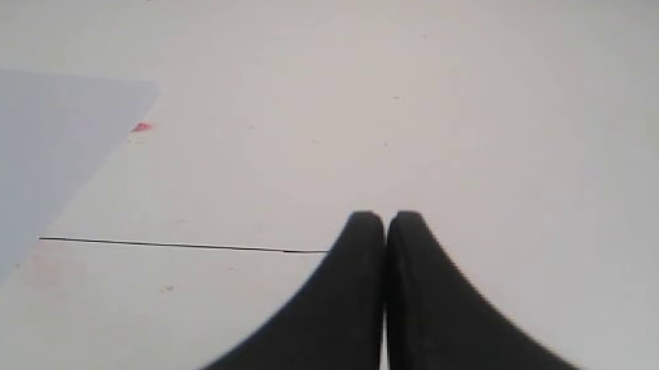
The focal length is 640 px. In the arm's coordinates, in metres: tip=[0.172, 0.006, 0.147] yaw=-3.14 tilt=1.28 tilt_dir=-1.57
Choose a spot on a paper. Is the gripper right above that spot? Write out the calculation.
Paper: at (38, 131)
Where the gripper would land: below the image
Error right in the image ≈ -0.221 m
Error up in the image ≈ 0.259 m
Image right, in the arm's axes = (cos(yaw), sin(yaw)) = (cos(-3.14), sin(-3.14)) = (-1.000, -0.002)
Image up, in the arm's axes = (-sin(yaw), cos(yaw)) = (0.002, -1.000)
Move = error right × image right + error up × image up = -0.221 × (-1.000, -0.002) + 0.259 × (0.002, -1.000) = (0.222, -0.259) m
New position = tip + move = (0.172, 0.006) + (0.222, -0.259) = (0.394, -0.253) m
Distance to move = √(0.222² + (-0.259)²) = 0.341 m
Lined up (within 0.02 m)? 0.341 ≥ 0.02, so no
